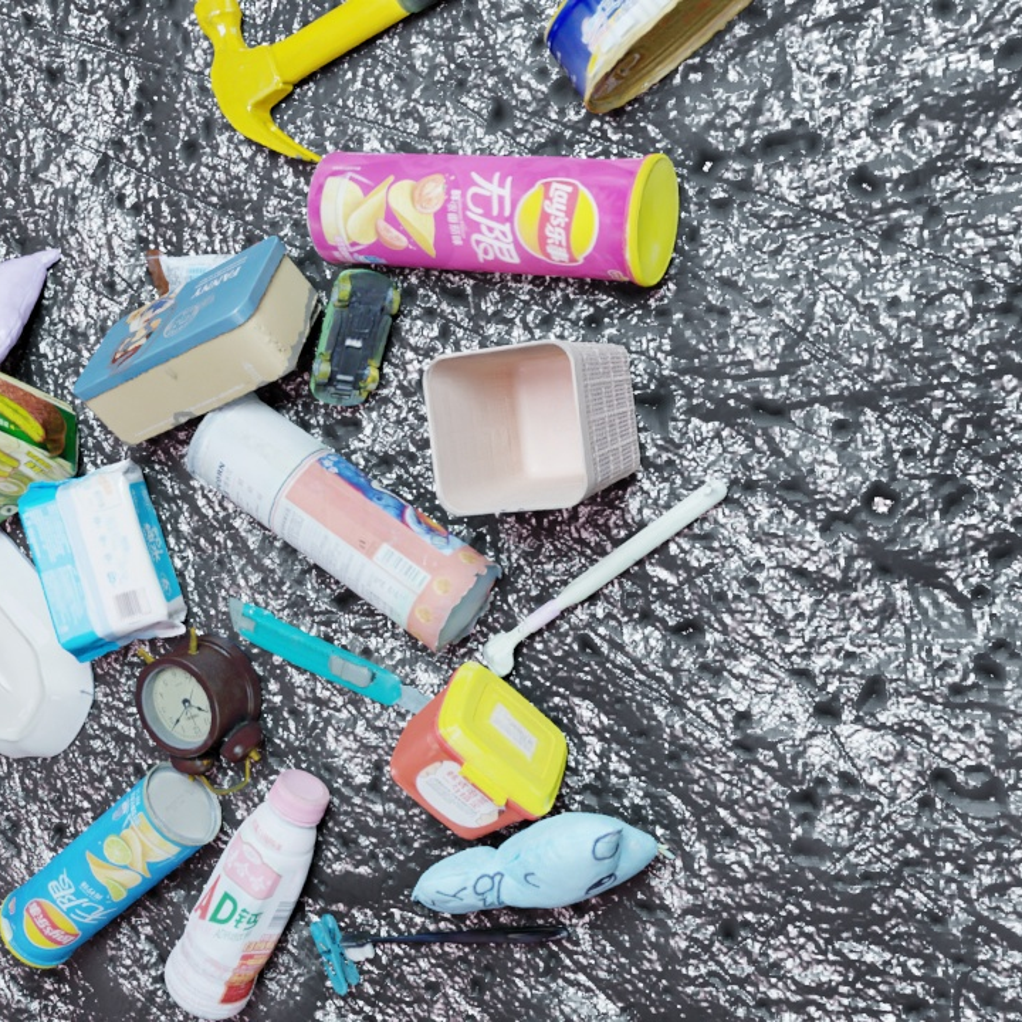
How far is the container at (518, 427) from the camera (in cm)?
74.8
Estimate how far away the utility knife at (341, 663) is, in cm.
90.1
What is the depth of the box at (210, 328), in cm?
86.5
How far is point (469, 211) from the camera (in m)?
0.732
